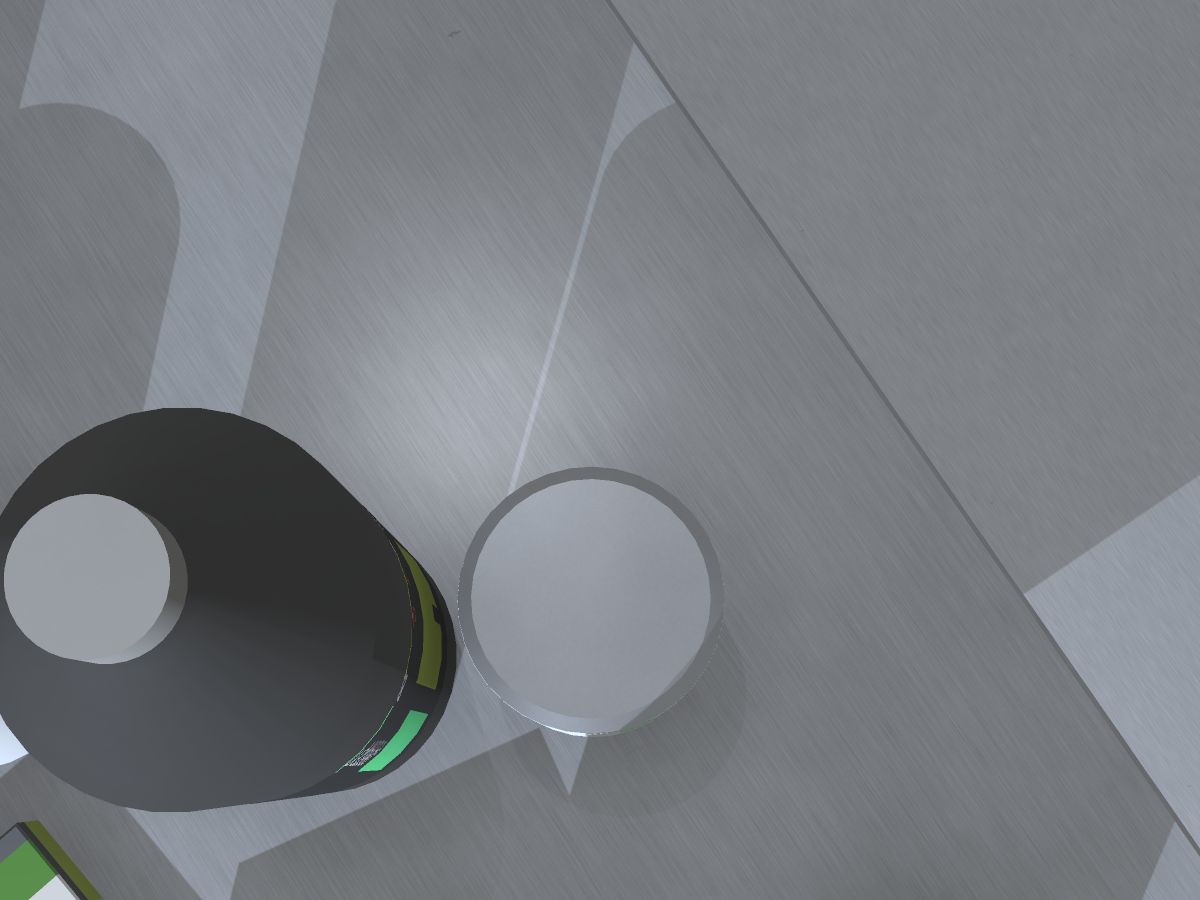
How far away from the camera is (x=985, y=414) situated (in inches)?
65.02

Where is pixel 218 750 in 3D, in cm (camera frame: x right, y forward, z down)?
(-7.8, 43.2, 6.2)

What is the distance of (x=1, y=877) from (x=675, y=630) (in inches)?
9.20

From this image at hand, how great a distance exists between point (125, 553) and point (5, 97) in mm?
381

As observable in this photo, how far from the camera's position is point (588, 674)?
0.575m

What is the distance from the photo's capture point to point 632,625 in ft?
1.893

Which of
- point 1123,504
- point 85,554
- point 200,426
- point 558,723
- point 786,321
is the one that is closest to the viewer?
point 85,554

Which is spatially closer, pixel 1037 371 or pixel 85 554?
pixel 85 554

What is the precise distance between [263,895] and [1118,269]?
1156 mm

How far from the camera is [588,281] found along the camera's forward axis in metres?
0.704

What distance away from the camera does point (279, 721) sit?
1.432 feet

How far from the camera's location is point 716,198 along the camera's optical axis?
707 mm

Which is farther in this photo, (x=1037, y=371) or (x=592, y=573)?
(x=1037, y=371)

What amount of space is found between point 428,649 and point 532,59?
0.233m

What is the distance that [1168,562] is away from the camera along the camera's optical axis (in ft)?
5.361

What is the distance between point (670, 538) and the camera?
580 mm

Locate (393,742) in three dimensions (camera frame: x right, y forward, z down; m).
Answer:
(-0.058, 0.586, 0.082)
